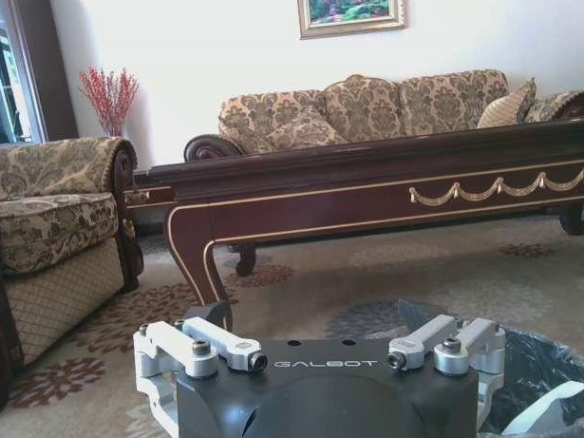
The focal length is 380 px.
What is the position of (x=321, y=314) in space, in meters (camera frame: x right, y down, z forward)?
(0.092, 0.299, 1.167)

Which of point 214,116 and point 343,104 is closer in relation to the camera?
point 343,104

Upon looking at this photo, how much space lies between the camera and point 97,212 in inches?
49.08

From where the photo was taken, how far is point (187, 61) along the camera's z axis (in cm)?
281.4

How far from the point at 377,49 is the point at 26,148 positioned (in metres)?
2.381

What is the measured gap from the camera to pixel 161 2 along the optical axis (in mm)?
2744

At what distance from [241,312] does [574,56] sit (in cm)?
321.3

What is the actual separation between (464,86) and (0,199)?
2.709 metres

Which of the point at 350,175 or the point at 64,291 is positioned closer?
the point at 350,175

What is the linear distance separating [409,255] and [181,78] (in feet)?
7.104

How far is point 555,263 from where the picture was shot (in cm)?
135.1

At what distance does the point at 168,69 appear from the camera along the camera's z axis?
111.10 inches

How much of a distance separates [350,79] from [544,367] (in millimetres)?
2571

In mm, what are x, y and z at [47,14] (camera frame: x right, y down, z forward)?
(-1737, -1455, 2670)

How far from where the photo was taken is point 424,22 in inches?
109.96

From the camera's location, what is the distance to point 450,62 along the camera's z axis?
284.0 cm

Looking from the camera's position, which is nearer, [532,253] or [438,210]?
[438,210]

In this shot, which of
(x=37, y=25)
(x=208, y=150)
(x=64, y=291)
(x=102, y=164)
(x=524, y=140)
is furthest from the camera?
(x=37, y=25)

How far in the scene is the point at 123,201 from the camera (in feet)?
5.108

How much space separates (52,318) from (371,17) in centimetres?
278.7

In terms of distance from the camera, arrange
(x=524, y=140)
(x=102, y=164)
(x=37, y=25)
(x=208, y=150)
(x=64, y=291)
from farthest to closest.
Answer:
(x=37, y=25)
(x=208, y=150)
(x=102, y=164)
(x=64, y=291)
(x=524, y=140)

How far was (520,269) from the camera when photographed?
52.73 inches

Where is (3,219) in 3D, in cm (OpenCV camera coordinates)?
(-70.6, 0.2, 91.3)
